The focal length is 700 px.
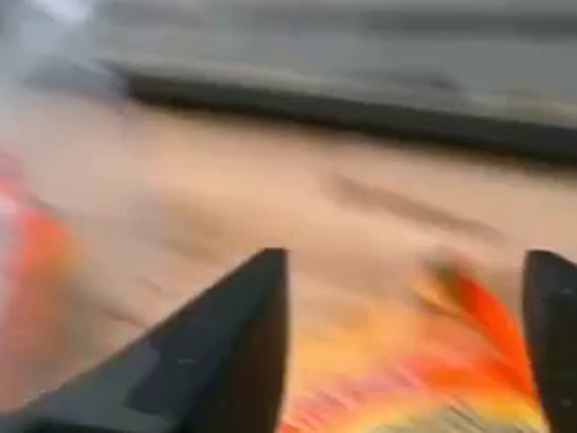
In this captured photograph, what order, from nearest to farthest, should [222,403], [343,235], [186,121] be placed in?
[222,403] < [343,235] < [186,121]

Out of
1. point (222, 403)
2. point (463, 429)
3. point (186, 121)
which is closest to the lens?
point (222, 403)

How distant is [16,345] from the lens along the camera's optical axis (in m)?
0.331

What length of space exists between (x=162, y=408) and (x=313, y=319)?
7.94 inches

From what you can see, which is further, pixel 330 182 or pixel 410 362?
pixel 330 182

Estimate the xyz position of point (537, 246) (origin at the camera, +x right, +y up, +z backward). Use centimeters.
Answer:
(10.6, -1.3, -29.6)

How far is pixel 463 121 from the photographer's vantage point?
0.344 metres

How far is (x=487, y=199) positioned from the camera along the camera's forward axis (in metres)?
0.322

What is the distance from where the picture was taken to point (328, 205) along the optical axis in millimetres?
351

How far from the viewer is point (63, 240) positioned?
1.115 ft

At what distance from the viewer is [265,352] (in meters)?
0.090

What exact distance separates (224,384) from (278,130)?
337 mm

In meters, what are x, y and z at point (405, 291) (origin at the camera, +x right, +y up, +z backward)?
(0.043, -0.027, -0.261)

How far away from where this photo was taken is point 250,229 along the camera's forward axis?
35.7cm

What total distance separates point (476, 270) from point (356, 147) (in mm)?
106

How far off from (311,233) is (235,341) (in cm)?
26.5

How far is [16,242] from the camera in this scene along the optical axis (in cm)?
31.4

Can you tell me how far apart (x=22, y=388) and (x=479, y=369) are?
8.38 inches

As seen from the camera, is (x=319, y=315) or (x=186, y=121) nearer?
(x=319, y=315)

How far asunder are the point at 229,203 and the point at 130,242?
5.5 centimetres

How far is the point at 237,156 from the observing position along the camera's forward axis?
399 mm

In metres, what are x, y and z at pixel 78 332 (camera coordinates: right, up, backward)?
(-0.099, -0.054, -0.348)

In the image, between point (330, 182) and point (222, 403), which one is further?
point (330, 182)
